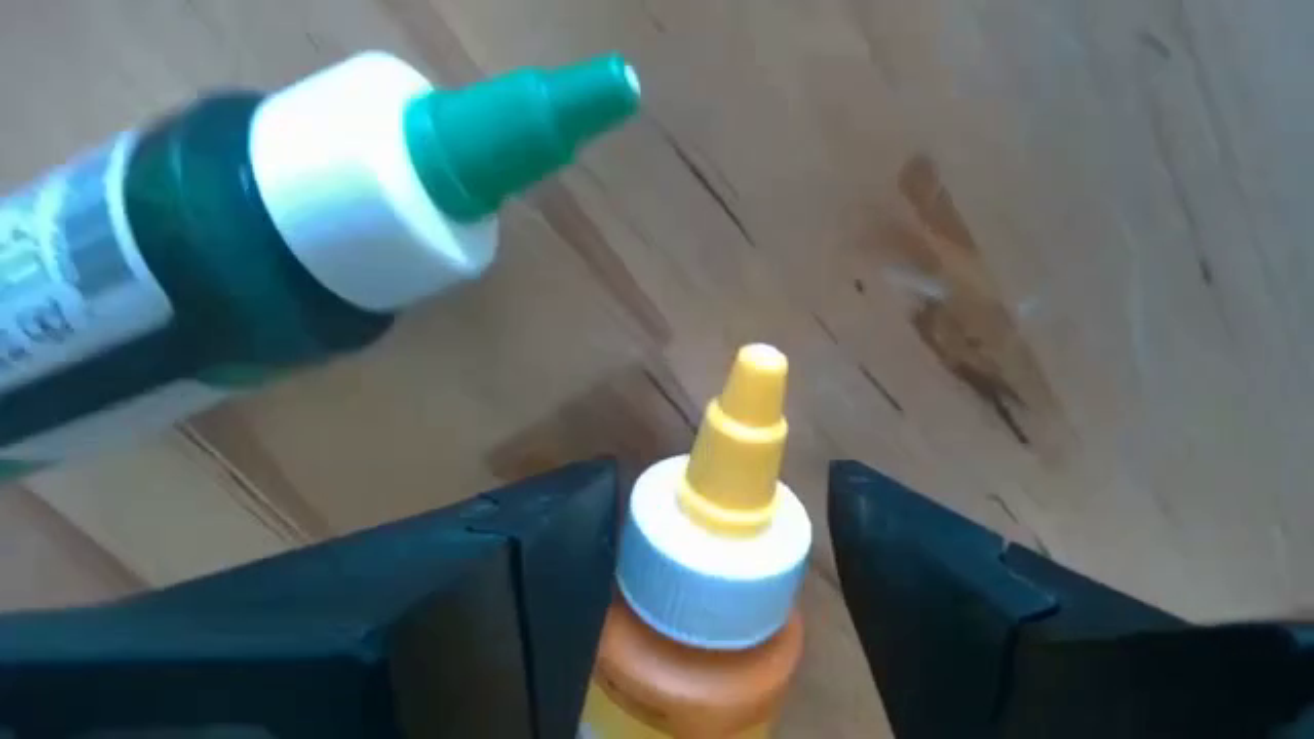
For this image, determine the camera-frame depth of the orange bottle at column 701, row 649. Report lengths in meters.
0.092
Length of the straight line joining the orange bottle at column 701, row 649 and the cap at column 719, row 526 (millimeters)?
18
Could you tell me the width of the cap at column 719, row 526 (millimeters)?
25
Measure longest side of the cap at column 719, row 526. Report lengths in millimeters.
42
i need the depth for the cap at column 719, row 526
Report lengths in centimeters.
9.0
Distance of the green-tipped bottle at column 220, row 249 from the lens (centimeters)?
7.5
